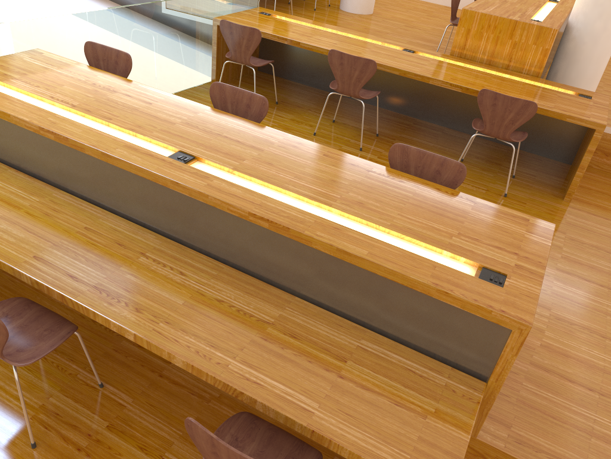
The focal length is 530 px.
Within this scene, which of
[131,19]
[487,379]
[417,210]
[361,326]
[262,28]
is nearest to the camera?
[487,379]

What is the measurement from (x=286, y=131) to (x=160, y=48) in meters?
1.22

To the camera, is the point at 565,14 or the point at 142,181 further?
the point at 565,14

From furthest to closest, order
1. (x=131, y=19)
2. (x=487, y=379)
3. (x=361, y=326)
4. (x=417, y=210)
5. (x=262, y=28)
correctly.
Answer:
(x=262, y=28)
(x=131, y=19)
(x=417, y=210)
(x=361, y=326)
(x=487, y=379)

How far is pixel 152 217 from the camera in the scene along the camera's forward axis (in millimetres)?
2403

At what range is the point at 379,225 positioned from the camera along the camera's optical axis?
212cm

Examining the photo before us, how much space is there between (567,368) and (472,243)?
2.86 feet

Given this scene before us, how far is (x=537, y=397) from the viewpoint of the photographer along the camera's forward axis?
228cm

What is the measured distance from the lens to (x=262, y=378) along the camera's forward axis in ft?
5.93

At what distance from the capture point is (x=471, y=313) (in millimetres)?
1832

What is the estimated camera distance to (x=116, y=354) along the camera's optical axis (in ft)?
8.45

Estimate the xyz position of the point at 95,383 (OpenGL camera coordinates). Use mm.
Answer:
(-962, -706, -2421)

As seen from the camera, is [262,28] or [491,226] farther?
[262,28]

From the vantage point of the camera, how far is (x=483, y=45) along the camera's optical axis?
4.37m

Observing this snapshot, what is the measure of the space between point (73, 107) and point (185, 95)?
201 centimetres

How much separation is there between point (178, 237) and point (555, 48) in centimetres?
452

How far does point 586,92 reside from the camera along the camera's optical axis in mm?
4082

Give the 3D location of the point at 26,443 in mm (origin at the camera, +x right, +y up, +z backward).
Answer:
(-1131, -865, -2146)

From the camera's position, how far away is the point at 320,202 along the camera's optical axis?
87.1 inches

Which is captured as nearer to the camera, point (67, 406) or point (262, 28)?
point (67, 406)

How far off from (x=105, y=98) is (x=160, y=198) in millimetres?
873

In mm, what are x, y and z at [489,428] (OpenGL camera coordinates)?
(734, -791, -2111)

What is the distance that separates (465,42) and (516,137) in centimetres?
115
